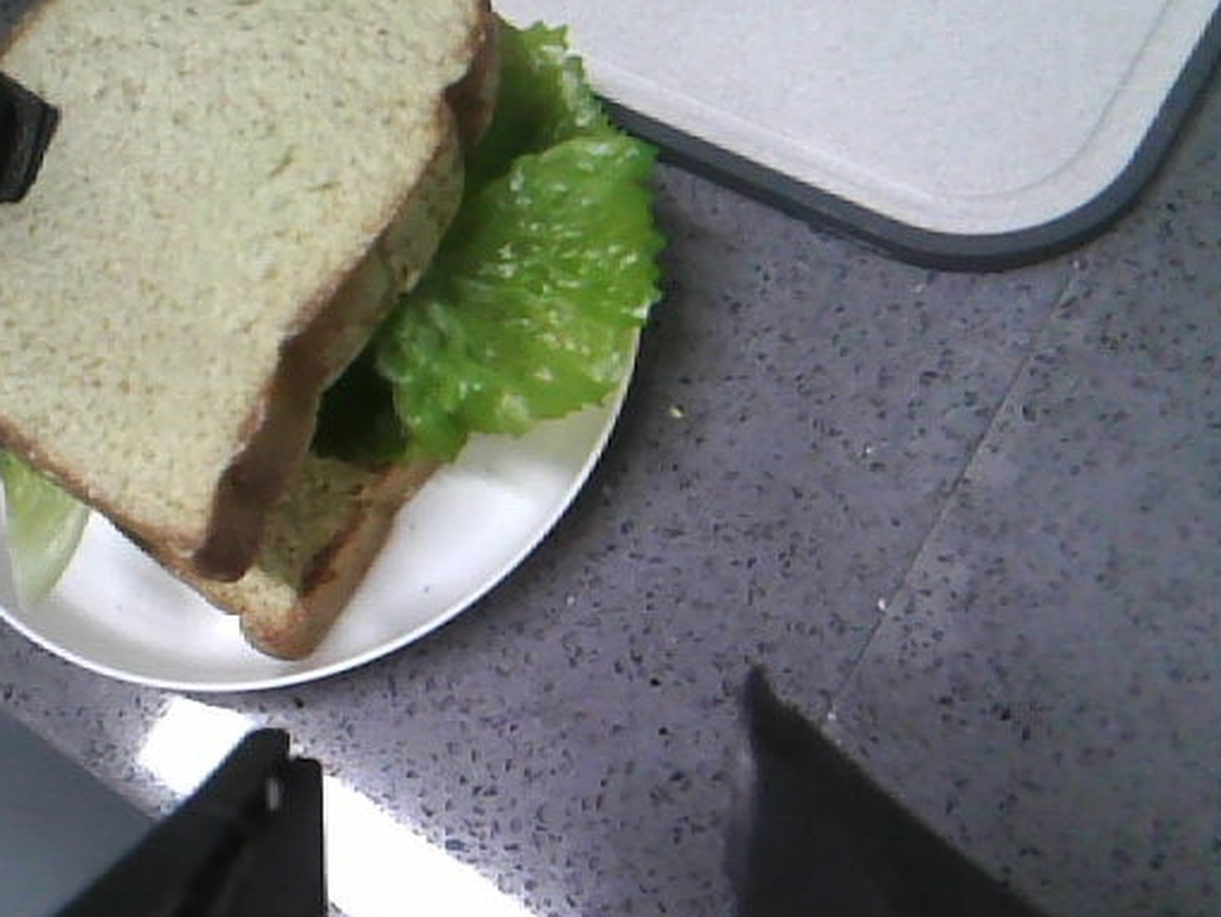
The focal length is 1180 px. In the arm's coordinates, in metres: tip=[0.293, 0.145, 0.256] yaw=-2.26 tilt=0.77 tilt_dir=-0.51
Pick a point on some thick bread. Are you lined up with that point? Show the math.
Thick bread: at (274, 96)
Spot straight below the gripper: (645, 890)
Error right in the image ≈ -0.060 m
Error up in the image ≈ 0.154 m
Image right, in the arm's axes = (cos(yaw), sin(yaw)) = (cos(-2.26), sin(-2.26)) = (-0.636, -0.772)
Image up, in the arm's axes = (-sin(yaw), cos(yaw)) = (0.772, -0.636)
Move = error right × image right + error up × image up = -0.060 × (-0.636, -0.772) + 0.154 × (0.772, -0.636) = (0.157, -0.052) m
Goal = tip + move = (0.293, 0.145) + (0.157, -0.052) = (0.450, 0.093) m
Distance to move = √(0.157² + (-0.052)²) = 0.165 m
Lined up (within 0.02 m)? 0.165 ≥ 0.02, so no
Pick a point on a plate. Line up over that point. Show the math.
Plate: at (118, 616)
Spot straight below the gripper: (645, 890)
Error right in the image ≈ -0.119 m
Error up in the image ≈ 0.064 m
Image right, in the arm's axes = (cos(yaw), sin(yaw)) = (cos(-2.26), sin(-2.26)) = (-0.636, -0.772)
Image up, in the arm's axes = (-sin(yaw), cos(yaw)) = (0.772, -0.636)
Move = error right × image right + error up × image up = -0.119 × (-0.636, -0.772) + 0.064 × (0.772, -0.636) = (0.125, 0.051) m
Goal = tip + move = (0.293, 0.145) + (0.125, 0.051) = (0.418, 0.196) m
Distance to move = √(0.125² + 0.051²) = 0.135 m
Lined up before moving (within 0.02 m)? 0.135 ≥ 0.02, so no
